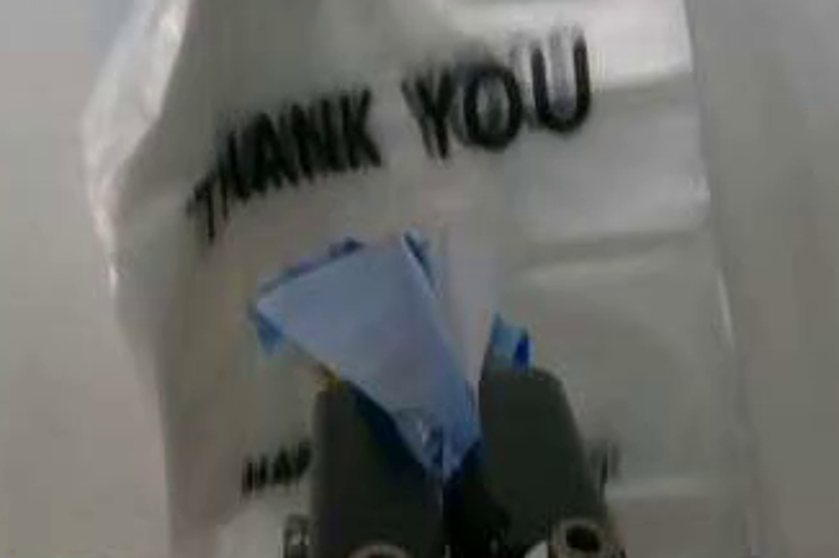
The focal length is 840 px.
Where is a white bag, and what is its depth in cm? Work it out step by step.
Position in the image: (479, 81)
Opposite edges: (96, 222), (698, 139)
Size in the image = √((698 - 96)² + (222 - 139)²) = 608 px
Actual size ≈ 26.8 cm
Distance = focal length × actual size / size in the image = 840 × 26.8 / 608 = 37.0 cm
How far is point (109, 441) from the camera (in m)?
0.549
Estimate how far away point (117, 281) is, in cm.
40.0
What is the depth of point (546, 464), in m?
0.107
